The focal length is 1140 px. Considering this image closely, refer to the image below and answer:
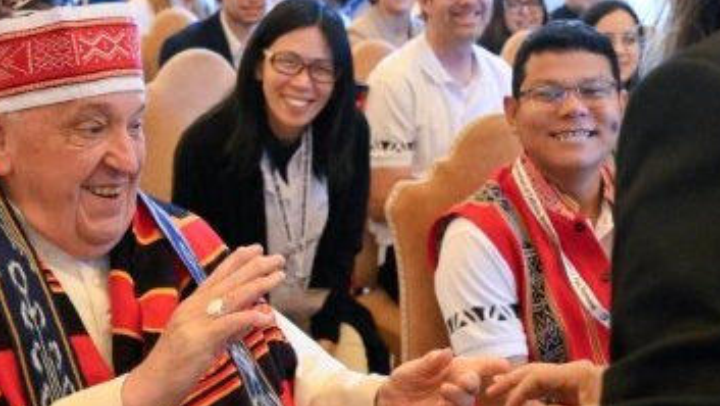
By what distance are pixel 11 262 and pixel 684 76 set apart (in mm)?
1013

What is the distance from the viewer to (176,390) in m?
1.43

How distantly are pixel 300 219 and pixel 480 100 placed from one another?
111cm

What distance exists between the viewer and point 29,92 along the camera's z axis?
5.40 feet

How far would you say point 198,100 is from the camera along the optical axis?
3.53 metres

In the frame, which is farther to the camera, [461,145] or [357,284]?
[357,284]

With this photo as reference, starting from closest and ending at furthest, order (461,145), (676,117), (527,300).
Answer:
(676,117) → (527,300) → (461,145)

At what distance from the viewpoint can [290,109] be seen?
3052 millimetres

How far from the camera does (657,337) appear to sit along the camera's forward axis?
0.93 meters

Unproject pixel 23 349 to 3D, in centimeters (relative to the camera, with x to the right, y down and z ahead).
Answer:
(-45, 20, 152)

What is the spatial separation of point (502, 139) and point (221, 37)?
6.76 feet

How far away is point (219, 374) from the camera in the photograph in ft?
5.57

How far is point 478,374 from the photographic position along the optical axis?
5.24ft

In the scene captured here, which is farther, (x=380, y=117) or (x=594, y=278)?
(x=380, y=117)

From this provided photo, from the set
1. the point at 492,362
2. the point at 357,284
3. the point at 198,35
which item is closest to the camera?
the point at 492,362

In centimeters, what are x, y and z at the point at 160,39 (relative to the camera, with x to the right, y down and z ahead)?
(-88, -72, 502)

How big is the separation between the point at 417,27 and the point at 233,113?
3.17 meters

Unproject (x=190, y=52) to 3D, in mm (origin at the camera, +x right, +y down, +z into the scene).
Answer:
(-518, -462, 3495)

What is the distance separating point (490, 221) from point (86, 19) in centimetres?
86

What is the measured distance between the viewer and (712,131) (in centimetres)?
91

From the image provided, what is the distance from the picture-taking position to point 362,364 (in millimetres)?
3089

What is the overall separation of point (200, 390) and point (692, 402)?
37.4 inches

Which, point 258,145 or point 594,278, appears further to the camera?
point 258,145
